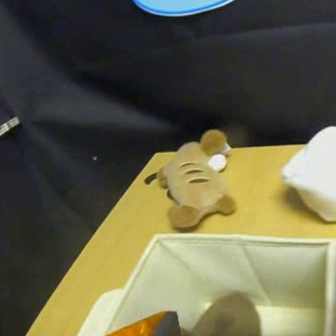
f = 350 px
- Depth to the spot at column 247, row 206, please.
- It's 57 cm away.
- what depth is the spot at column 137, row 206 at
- 69 cm from the camera.
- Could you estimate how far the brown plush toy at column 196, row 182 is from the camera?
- That's 59 cm.
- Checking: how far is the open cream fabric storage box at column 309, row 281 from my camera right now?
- About 30 cm.
